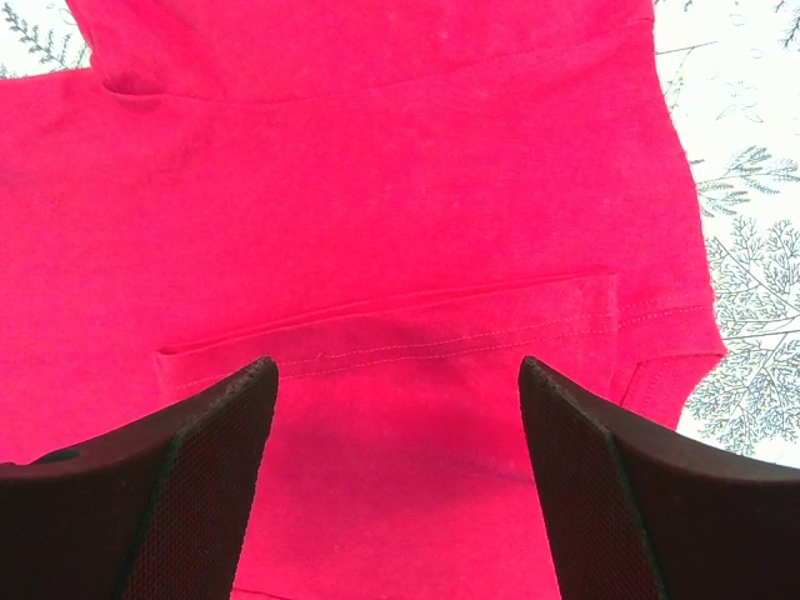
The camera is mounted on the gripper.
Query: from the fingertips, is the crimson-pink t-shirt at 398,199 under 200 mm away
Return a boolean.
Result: True
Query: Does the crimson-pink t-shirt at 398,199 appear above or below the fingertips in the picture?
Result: Above
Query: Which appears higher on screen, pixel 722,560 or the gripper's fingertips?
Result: The gripper's fingertips
